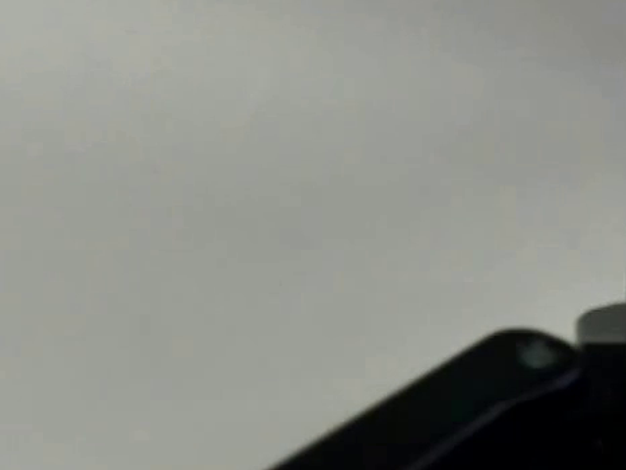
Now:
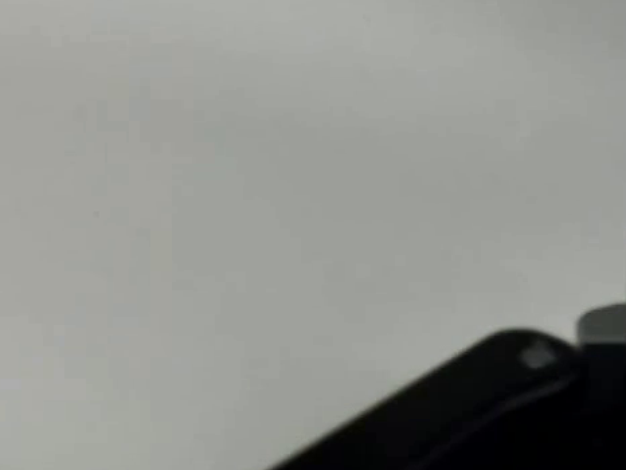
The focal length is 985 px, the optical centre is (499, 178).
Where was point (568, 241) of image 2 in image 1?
[396, 245]
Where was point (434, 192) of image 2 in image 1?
[239, 218]
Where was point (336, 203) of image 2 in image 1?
[126, 249]
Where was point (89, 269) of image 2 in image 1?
out of view
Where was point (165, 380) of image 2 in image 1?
out of view
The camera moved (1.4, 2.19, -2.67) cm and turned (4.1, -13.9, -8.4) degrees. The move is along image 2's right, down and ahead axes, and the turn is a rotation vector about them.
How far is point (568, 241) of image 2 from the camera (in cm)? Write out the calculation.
In image 1: (396, 245)
Lens distortion: small
With the camera's turn undone = (396, 245) rotated by (-4.1, 13.9, 8.4) degrees = (621, 318)
Parallax in y = 318 − 241 = 77 px
Pixels from centre = 318 − 178 = 140 px
Depth = (focal length × move down − pixels from centre × move ahead) ÷ parallax = (985 × 2.19 − 140 × (-2.67)) ÷ 77 = (2157.15 − (-373.8)) ÷ 77 = 2530.95 ÷ 77 = 32.9 cm
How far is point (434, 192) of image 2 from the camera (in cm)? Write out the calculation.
In image 1: (239, 218)
Lens distortion: small
With the camera's turn undone = (239, 218) rotated by (-4.1, 13.9, 8.4) degrees = (474, 266)
Parallax in y = 266 − 192 = 74 px
Pixels from centre = 266 − 178 = 88 px
Depth = (focal length × move down − pixels from centre × move ahead) ÷ parallax = (985 × 2.19 − 88 × (-2.67)) ÷ 74 = (2157.15 − (-234.96)) ÷ 74 = 2392.11 ÷ 74 = 32.3 cm
